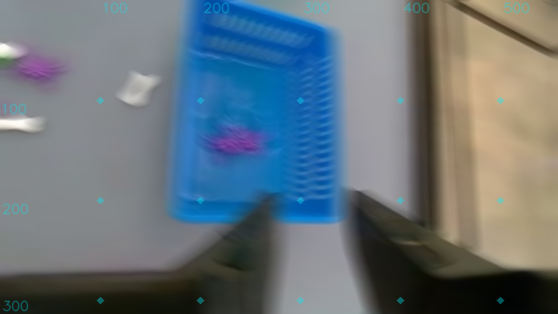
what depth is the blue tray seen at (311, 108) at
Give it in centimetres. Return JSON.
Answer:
{"estimate_cm": 26.2}
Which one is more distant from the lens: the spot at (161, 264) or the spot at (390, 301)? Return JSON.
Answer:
{"estimate": "spot at (161, 264)"}
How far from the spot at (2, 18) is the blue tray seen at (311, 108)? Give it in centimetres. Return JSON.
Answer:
{"estimate_cm": 22.1}
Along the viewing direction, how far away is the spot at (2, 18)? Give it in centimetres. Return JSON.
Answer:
{"estimate_cm": 20.9}
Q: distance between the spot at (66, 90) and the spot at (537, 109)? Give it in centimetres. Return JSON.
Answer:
{"estimate_cm": 262.0}
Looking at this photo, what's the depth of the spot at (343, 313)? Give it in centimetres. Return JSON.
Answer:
{"estimate_cm": 27.5}
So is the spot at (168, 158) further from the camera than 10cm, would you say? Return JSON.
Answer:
{"estimate": true}
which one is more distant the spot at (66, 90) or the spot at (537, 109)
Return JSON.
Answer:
{"estimate": "spot at (537, 109)"}
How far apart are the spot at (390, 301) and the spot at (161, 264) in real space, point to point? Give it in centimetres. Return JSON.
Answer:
{"estimate_cm": 18.9}
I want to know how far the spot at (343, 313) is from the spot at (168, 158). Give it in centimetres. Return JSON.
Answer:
{"estimate_cm": 19.6}
